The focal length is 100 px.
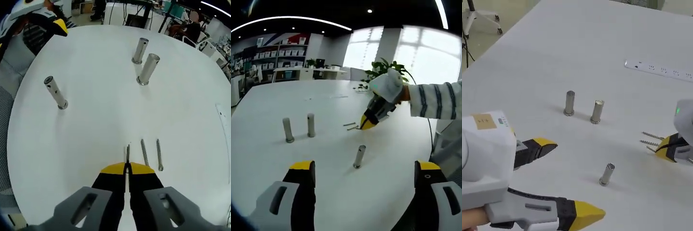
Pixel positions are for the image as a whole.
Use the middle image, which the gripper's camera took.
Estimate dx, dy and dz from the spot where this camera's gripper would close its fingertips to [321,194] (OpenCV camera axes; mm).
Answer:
(-75, 81, 31)

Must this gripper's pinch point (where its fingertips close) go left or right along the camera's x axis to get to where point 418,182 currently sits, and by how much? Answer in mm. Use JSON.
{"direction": "right", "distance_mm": 39}

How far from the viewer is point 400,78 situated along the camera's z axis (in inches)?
7.41

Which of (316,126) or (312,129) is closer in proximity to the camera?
(312,129)

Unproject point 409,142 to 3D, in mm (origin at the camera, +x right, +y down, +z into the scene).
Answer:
(233, 101, 318)

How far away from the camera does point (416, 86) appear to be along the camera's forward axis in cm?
22.5

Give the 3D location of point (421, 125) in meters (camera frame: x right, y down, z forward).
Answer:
(0.430, 0.054, 0.473)

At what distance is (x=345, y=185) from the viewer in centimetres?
16.7

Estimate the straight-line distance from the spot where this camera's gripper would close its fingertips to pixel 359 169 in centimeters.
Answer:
11.3

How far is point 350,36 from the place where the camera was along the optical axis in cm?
356.5

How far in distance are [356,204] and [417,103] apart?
0.278 meters

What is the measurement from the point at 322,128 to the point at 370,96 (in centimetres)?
55.6

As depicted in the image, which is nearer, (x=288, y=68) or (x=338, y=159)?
(x=338, y=159)

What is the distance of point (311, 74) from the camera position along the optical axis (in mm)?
2621

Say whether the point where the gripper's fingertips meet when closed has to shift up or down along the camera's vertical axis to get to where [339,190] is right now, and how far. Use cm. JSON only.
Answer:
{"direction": "down", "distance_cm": 8.0}

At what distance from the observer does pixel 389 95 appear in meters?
0.219

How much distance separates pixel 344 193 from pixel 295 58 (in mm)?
5442

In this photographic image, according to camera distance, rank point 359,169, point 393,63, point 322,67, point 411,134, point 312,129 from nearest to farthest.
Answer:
point 359,169 → point 312,129 → point 411,134 → point 393,63 → point 322,67

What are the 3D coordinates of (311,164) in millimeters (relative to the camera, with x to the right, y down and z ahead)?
(-40, 51, 96)

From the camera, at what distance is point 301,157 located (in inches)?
8.26

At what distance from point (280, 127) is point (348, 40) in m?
4.821

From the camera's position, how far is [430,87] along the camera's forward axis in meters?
0.204

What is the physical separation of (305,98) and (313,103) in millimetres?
80

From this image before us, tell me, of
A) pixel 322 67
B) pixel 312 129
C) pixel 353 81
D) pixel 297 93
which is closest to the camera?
pixel 312 129

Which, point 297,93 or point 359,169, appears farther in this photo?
point 297,93

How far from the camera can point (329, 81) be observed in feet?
3.518
